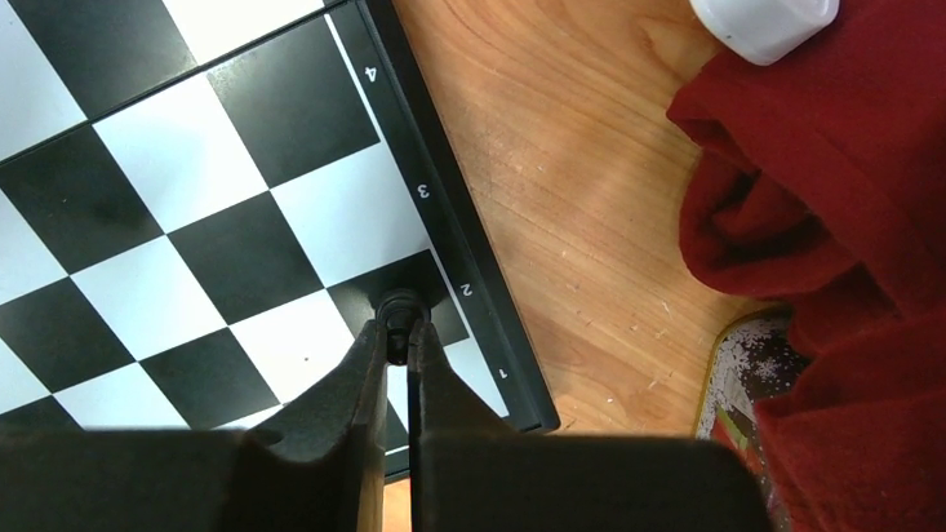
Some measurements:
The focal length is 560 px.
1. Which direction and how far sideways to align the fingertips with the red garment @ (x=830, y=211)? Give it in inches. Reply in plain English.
3.3 in to the right, more or less.
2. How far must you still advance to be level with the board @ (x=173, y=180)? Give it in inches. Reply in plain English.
About 1.0 in, forward only.
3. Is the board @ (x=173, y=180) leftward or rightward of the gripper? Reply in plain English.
My answer: left.
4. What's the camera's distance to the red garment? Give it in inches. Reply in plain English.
4.2 in or so.
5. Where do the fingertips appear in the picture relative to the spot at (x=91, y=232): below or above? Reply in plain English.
In the picture, the fingertips are below the spot at (x=91, y=232).
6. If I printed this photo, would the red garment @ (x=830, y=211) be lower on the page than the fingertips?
No.
